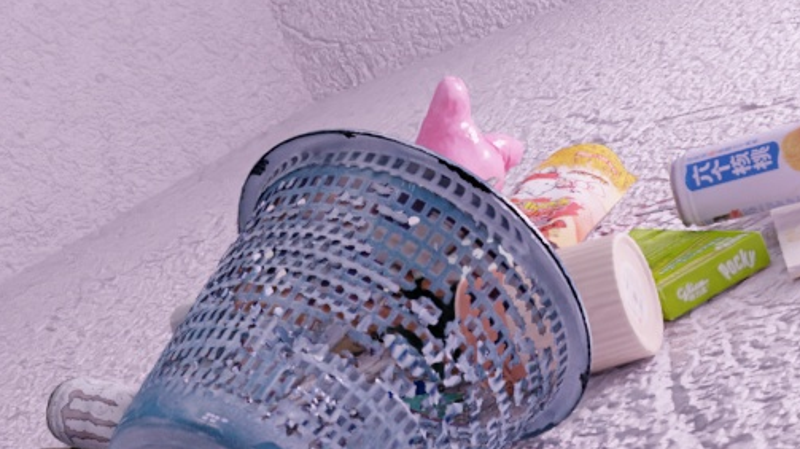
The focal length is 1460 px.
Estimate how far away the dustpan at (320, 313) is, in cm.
103.2
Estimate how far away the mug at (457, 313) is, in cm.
103.1
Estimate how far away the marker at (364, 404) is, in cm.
106.1
